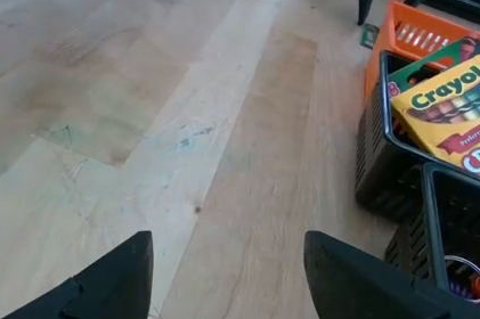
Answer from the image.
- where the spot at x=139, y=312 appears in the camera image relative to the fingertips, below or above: Below
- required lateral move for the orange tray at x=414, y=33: Right
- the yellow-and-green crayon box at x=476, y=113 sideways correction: Right by 14.9 cm
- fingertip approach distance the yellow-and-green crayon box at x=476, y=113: 11.0 cm
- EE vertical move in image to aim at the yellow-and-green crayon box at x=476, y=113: Up
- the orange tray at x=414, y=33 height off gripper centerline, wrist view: Up by 6.6 cm
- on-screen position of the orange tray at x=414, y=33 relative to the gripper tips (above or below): Above
